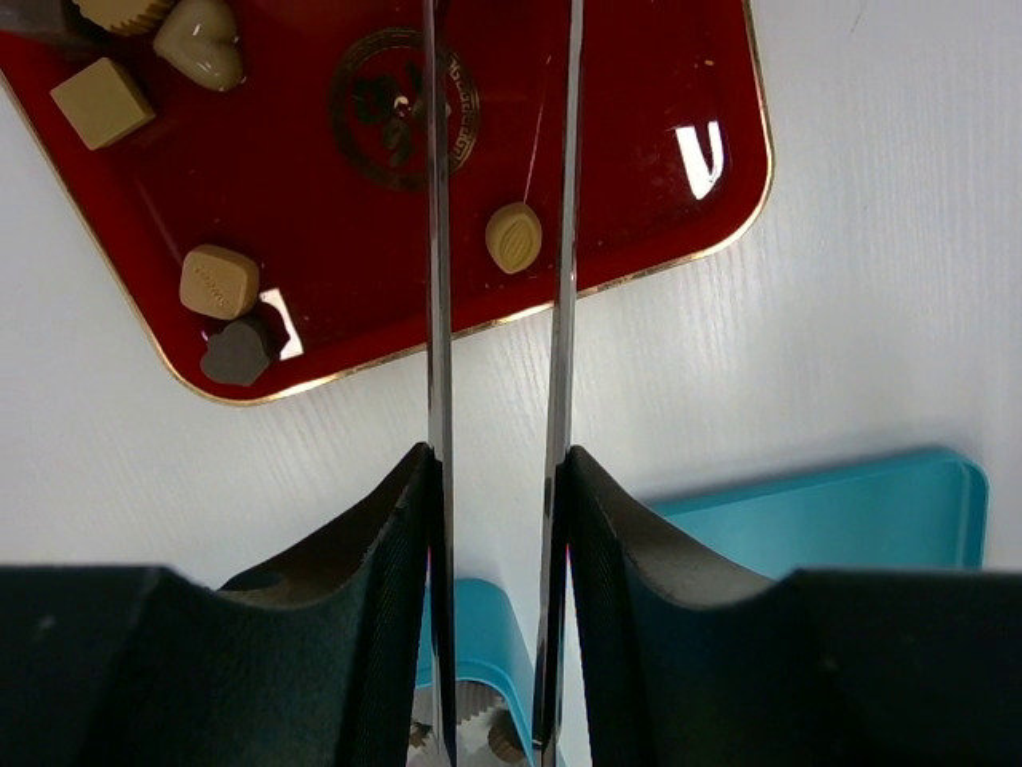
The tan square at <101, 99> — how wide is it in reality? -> 2.6 centimetres or so.
